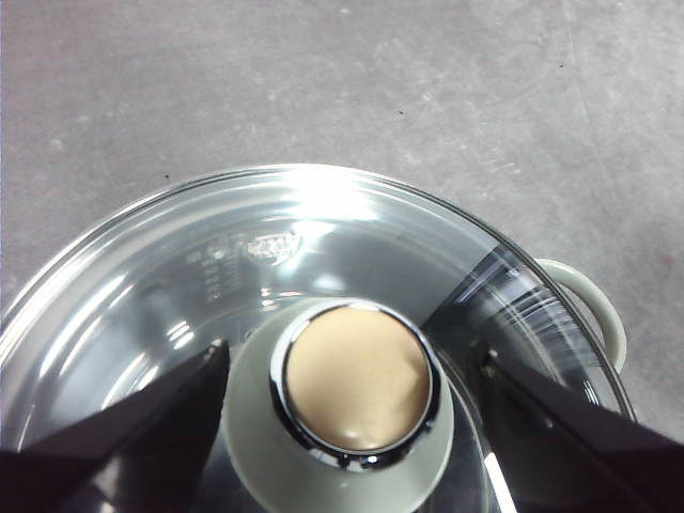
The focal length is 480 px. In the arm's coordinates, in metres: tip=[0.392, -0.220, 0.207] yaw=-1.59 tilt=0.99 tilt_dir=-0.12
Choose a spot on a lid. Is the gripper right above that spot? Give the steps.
Lid: pixel (186, 269)
Where the gripper would land: (349, 355)
Offset right in the image ≈ -0.062 m
Offset up in the image ≈ 0.065 m
Image right, in the arm's axes = (cos(yaw), sin(yaw)) = (cos(-1.59), sin(-1.59)) = (-0.019, -1.000)
Image up, in the arm's axes = (-sin(yaw), cos(yaw)) = (1.000, -0.019)
Move = offset right × image right + offset up × image up = -0.062 × (-0.019, -1.000) + 0.065 × (1.000, -0.019) = (0.066, 0.061) m
Goal = tip + move = (0.392, -0.220) + (0.066, 0.061) = (0.458, -0.159) m
Length of the move = √(0.066² + 0.061²) = 0.090 m
Lined up (within 0.02 m)? 0.090 ≥ 0.02, so no
